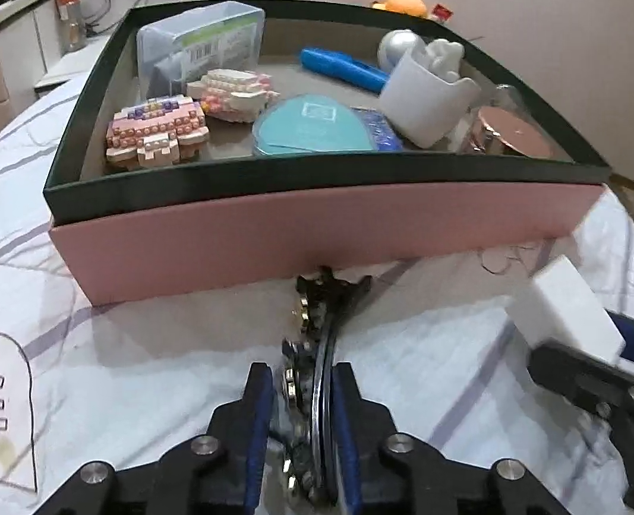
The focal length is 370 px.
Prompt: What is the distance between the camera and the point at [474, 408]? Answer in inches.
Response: The camera is separated from the point at [474, 408] by 4.8in.

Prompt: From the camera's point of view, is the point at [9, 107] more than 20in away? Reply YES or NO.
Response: YES

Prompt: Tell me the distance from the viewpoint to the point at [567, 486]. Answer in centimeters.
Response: Relative to the camera, the point at [567, 486] sits at a depth of 10.3cm.

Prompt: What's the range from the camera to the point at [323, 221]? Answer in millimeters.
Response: The z-distance from the camera to the point at [323, 221] is 128mm.

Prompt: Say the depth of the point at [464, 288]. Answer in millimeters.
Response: Relative to the camera, the point at [464, 288] sits at a depth of 161mm.

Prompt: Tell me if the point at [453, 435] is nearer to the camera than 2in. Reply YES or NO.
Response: NO

